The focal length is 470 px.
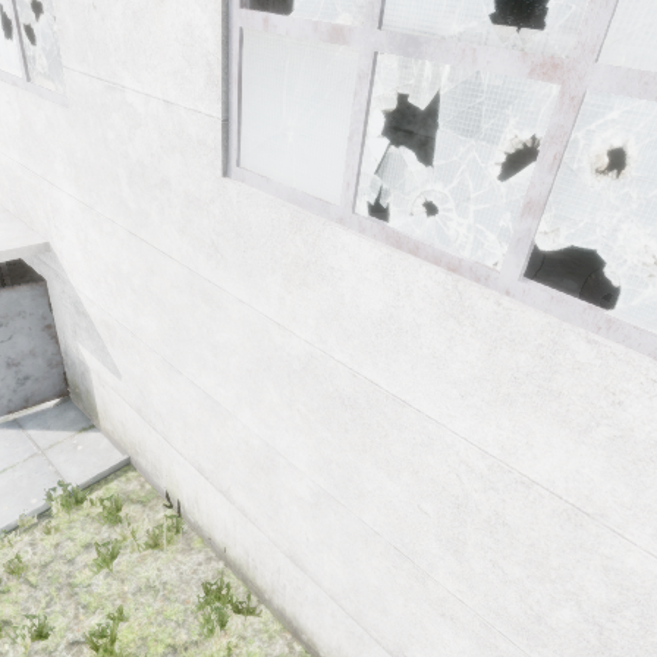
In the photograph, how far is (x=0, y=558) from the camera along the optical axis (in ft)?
19.7

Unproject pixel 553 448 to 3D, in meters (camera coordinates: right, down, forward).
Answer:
(1.20, 0.63, 2.48)

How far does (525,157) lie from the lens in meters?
16.9

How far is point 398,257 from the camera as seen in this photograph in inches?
106

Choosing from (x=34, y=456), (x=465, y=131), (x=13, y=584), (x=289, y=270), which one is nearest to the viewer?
(x=289, y=270)

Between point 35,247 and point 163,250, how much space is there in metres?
2.91

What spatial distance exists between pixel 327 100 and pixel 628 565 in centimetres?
1721

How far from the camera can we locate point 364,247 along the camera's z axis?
284cm

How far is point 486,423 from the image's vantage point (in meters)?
2.71

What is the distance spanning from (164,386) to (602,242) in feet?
53.7

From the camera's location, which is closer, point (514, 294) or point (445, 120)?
point (514, 294)

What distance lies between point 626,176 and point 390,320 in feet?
53.5

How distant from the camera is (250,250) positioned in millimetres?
3598

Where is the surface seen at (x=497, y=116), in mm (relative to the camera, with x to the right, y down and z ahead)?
(6454, -8065, 17057)

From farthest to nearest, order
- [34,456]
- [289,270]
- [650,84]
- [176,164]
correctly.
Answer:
[34,456] > [176,164] > [289,270] > [650,84]

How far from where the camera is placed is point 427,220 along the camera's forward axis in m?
17.8

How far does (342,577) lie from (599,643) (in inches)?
87.5

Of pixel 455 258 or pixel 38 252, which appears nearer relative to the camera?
pixel 455 258

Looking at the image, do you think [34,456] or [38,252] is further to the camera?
[34,456]

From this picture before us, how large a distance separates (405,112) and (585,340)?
19798mm

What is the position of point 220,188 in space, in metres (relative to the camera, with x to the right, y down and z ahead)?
(-0.81, -1.08, 3.57)

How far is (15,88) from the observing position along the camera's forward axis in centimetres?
540

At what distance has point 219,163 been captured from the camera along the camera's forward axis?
11.4ft
